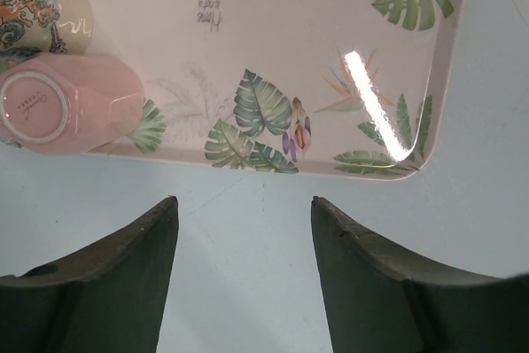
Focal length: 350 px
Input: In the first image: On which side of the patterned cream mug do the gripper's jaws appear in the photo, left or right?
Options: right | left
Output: right
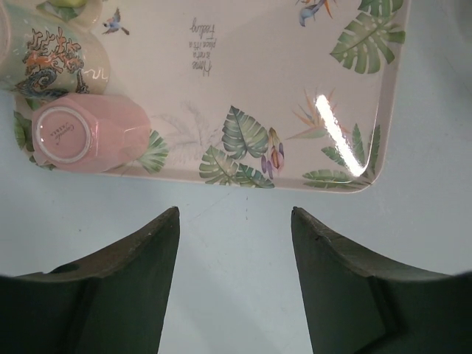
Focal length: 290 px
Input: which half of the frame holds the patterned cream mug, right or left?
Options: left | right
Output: left
